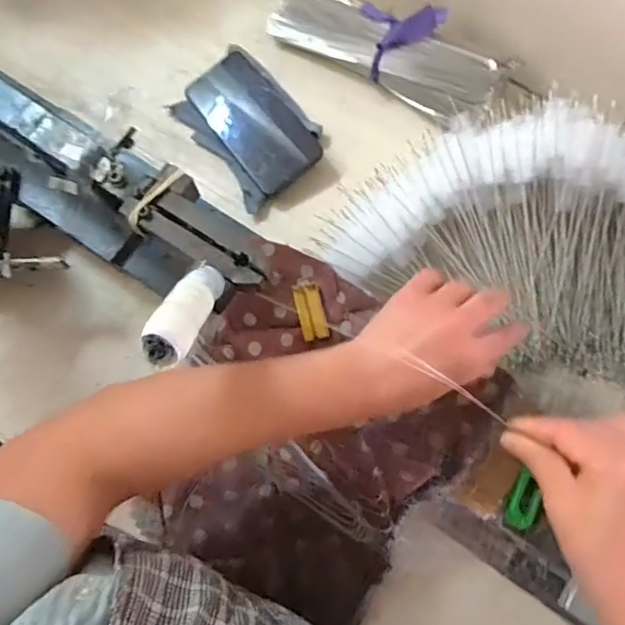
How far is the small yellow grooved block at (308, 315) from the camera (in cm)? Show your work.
Opposite edges: (303, 281), (318, 340)
True size ≈ 5.4 cm
Size in pixels = √((318 − 303)² + (340 − 281)²) = 61 px
Focal length ≈ 530 px
Distance = focal length × true size / size in pixels = 530 × 5.4 / 61 = 46.9 cm
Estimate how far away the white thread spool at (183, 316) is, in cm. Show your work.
Opposite edges: (216, 269), (149, 362)
True size ≈ 6.7 cm
Size in pixels = √((216 − 149)² + (362 − 269)²) = 115 px
Distance = focal length × true size / size in pixels = 530 × 6.7 / 115 = 30.9 cm
